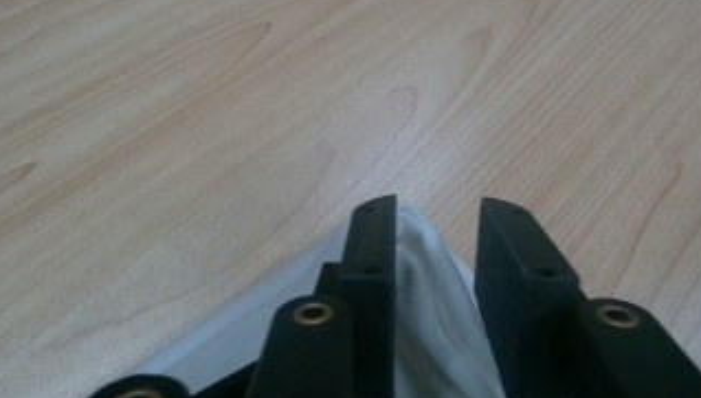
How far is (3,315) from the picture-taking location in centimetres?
13.8

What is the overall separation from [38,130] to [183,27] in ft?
0.214

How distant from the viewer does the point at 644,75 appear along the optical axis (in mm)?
190

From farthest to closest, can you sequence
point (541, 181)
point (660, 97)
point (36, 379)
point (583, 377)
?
point (660, 97) → point (541, 181) → point (36, 379) → point (583, 377)

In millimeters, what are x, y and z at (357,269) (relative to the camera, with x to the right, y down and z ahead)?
(1, 11, 75)

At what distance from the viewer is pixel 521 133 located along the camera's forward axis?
0.570 feet

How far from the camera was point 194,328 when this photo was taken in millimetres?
133

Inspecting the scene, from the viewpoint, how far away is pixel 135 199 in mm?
157

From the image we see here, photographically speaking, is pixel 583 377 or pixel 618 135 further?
pixel 618 135

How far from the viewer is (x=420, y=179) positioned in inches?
6.40

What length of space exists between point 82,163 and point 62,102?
0.029 m

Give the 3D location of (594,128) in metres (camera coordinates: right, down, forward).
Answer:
(0.094, -0.027, 0.175)

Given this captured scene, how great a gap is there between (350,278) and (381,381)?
0.017 metres

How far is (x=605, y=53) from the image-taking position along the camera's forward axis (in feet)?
0.644

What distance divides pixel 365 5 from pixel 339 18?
0.015 metres

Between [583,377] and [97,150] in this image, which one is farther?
[97,150]

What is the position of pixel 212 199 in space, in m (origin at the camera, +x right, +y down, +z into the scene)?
(-0.044, 0.000, 0.157)

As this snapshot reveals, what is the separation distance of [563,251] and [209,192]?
0.382 feet

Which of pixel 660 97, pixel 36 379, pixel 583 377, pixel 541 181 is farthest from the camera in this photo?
pixel 660 97

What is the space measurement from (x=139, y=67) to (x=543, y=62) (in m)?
0.160

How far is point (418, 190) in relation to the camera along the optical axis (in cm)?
16.1

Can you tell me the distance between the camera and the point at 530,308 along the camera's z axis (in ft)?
0.235

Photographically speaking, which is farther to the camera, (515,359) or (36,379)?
(36,379)
